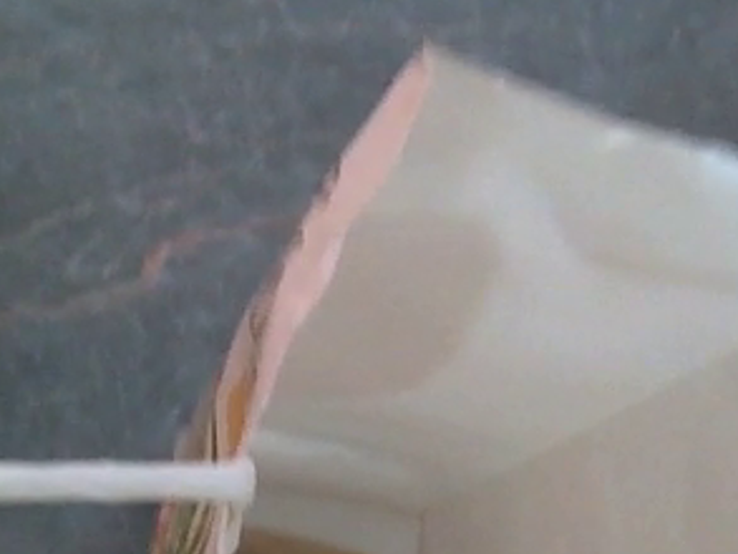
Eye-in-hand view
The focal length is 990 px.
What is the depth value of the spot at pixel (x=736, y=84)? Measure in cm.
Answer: about 58.9 centimetres
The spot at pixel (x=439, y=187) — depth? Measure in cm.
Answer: about 18.0 centimetres
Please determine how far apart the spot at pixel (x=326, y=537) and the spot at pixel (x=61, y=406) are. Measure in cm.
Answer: about 11.5 centimetres
